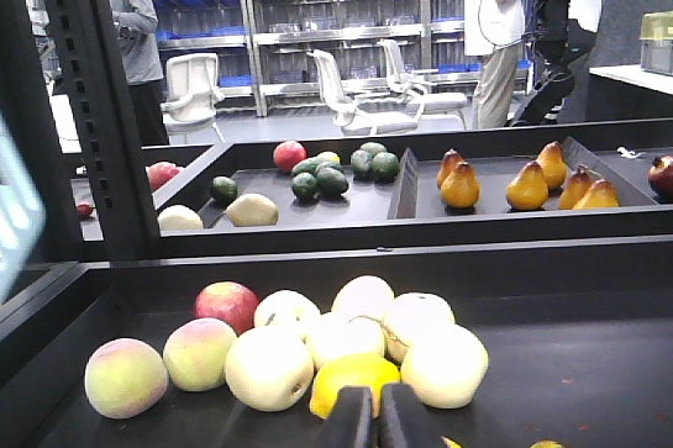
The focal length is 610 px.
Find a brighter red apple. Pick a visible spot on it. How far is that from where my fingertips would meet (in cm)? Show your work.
Where the fingertips would meet: pixel (372, 429), depth ~ 12.0 cm
Brighter red apple: pixel (672, 173), depth ~ 111.6 cm
Forward = object depth - fingertip depth = 111.6 - 12.0 = 99.6 cm
Right of the fingertips ~ 54.5 cm
Down from the fingertips ~ -22.0 cm
Total distance = sqrt(forward**2 + right**2 + down**2) = sqrt(99.6**2 + 54.5**2 + (-22.0)**2) = 115.6 cm
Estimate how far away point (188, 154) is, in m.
1.58
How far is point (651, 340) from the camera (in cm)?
69.5
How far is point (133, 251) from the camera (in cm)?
85.2
